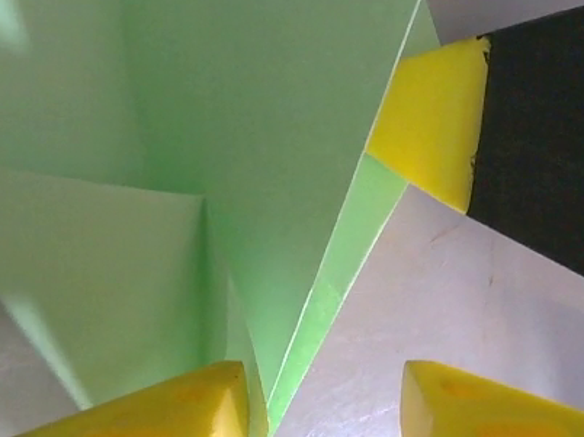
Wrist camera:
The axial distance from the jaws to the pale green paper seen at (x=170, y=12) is 1.5 in.
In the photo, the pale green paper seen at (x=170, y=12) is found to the left of the gripper.
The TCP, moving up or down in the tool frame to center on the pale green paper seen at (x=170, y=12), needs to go 2.1 in up.
